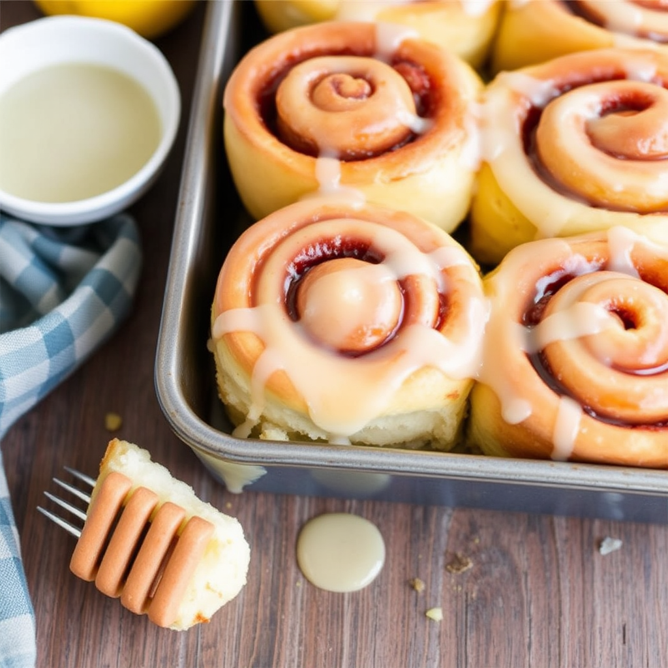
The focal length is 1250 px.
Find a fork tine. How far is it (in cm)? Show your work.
Pixel: (61, 522)
Opposite edges: (37, 506), (80, 535)
Span in the image = sqrt((80 - 37)^2 + (535 - 506)^2) = 52 px
Physical span ≈ 1.6 cm
Distance from the camera = focal length * physical span / span in the image = 1250 * 1.6 / 52 = 38.5 cm
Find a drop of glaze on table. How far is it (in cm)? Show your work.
Pixel: (340, 552)
Opposite edges: (297, 548), (384, 556)
Span in the image = sqrt((384 - 297)^2 + (556 - 548)^2) = 87 px
Physical span ≈ 2.8 cm
Distance from the camera = focal length * physical span / span in the image = 1250 * 2.8 / 87 = 40.2 cm
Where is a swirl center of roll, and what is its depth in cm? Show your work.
Pixel: (344, 107)
Opposite edges: (276, 106), (415, 108)
Span in the image = sqrt((415 - 276)^2 + (108 - 106)^2) = 139 px
Physical span ≈ 4.5 cm
Distance from the camera = focal length * physical span / span in the image = 1250 * 4.5 / 139 = 40.5 cm
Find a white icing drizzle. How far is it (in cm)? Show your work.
Pixel: (569, 325)
Opposite edges: (527, 339), (609, 312)
Span in the image = sqrt((609 - 527)^2 + (339 - 312)^2) = 86 px
Physical span ≈ 2.5 cm
Distance from the camera = focal length * physical span / span in the image = 1250 * 2.5 / 86 = 36.3 cm
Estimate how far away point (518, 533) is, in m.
0.406
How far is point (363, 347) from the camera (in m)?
0.367
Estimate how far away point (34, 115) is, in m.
0.451
